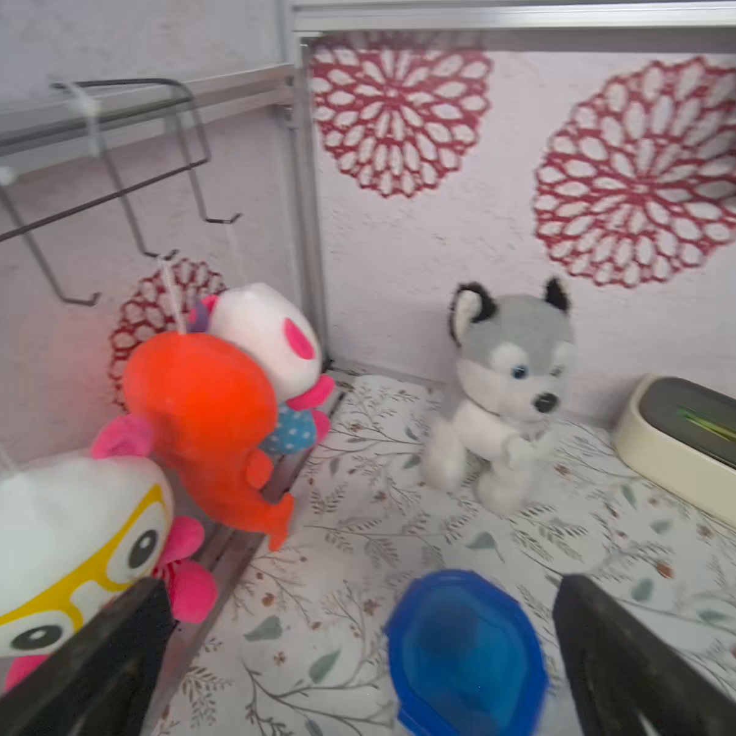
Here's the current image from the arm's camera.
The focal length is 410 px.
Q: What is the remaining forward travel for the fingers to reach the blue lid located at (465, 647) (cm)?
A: 7.2 centimeters
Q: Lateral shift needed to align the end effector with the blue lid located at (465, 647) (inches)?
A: right by 2.0 inches
